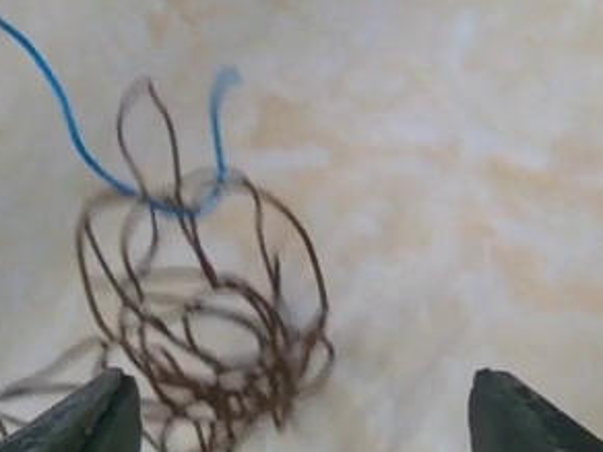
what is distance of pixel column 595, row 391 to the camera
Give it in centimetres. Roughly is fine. 24 centimetres.
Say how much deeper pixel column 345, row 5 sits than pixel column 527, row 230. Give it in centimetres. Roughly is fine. 10 centimetres.
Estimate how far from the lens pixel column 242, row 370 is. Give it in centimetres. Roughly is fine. 30 centimetres.
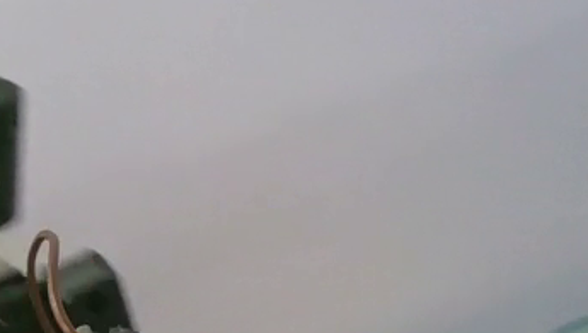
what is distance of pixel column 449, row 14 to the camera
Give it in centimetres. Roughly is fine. 67 centimetres.
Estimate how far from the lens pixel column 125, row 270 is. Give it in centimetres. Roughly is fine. 68 centimetres.
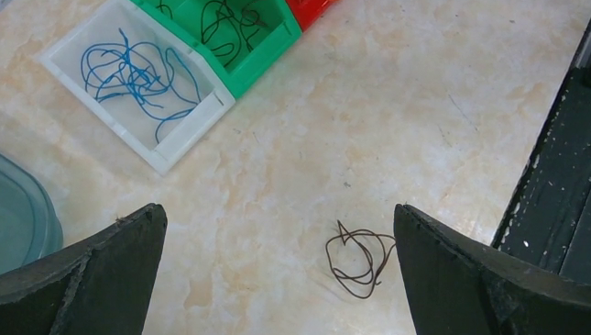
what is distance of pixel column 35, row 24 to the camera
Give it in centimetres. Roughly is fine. 53 centimetres.
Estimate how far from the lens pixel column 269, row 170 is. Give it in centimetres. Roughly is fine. 46 centimetres.
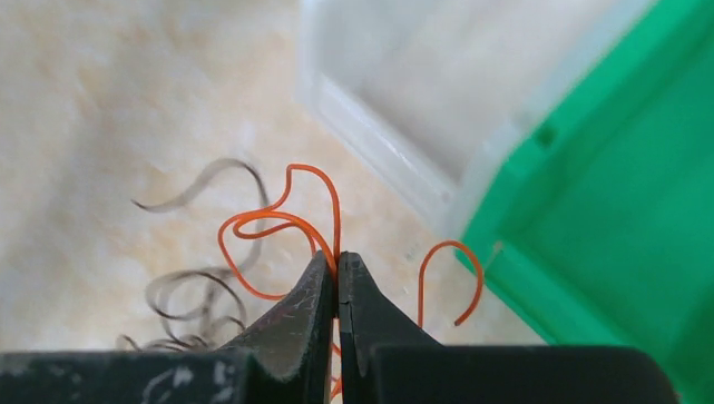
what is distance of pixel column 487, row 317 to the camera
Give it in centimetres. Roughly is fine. 24 centimetres.
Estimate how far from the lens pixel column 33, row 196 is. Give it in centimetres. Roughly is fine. 39 centimetres.
